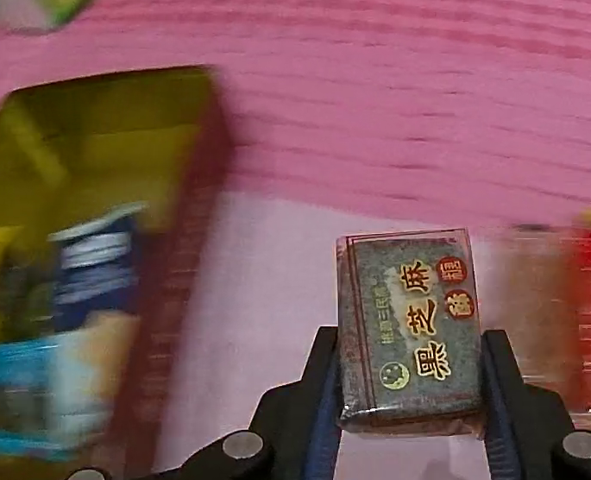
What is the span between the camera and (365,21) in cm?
35.8

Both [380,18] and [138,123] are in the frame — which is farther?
[380,18]

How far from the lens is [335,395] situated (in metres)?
0.10

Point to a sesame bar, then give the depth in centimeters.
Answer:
(410,335), 10.7 centimeters

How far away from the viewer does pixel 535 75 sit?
0.958ft

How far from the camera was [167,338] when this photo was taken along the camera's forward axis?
224mm

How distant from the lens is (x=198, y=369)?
23.7 cm

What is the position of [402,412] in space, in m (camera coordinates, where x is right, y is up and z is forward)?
(0.020, -0.034, 0.100)

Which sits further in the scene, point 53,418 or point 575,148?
point 575,148

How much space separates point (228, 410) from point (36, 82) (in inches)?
13.78

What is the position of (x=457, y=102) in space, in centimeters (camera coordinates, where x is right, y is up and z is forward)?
(9.3, 8.1, 29.2)

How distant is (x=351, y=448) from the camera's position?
0.656 feet

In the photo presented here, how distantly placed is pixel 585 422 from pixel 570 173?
139 millimetres

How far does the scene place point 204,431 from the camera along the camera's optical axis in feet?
0.72

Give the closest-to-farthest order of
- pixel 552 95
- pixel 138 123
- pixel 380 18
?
1. pixel 552 95
2. pixel 138 123
3. pixel 380 18

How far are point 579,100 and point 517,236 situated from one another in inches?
4.85

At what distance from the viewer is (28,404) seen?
22.3cm

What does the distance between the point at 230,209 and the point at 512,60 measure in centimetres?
19.8
